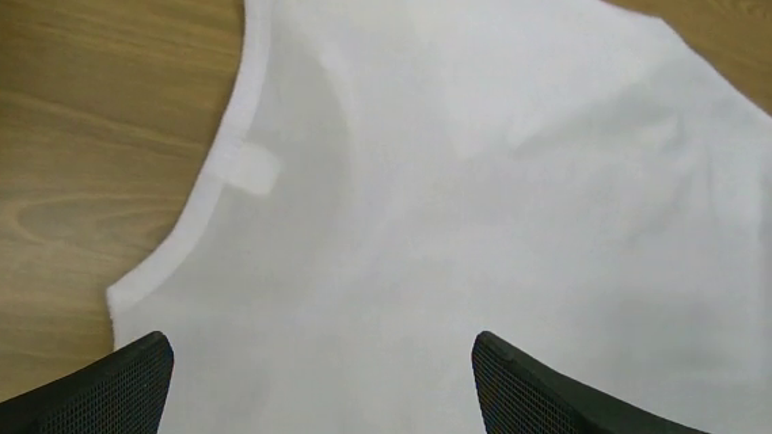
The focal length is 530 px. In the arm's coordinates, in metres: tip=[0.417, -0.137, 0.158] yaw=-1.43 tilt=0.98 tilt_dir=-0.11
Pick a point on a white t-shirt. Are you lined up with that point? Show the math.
White t-shirt: pixel (463, 148)
Going straight down, the gripper lands at: (239, 328)
Offset right in the picture ≈ 0.136 m
Offset up in the picture ≈ 0.108 m
Picture right, in the arm's axes = (cos(yaw), sin(yaw)) = (cos(-1.43), sin(-1.43)) = (0.140, -0.990)
Picture up, in the arm's axes = (-sin(yaw), cos(yaw)) = (0.990, 0.140)
Move = offset right × picture right + offset up × picture up = 0.136 × (0.140, -0.990) + 0.108 × (0.990, 0.140) = (0.126, -0.120) m
Target = tip + move = (0.417, -0.137) + (0.126, -0.120) = (0.543, -0.257) m
Distance to move = √(0.126² + (-0.120)²) = 0.174 m
Lined up (within 0.02 m)? 0.174 ≥ 0.02, so no
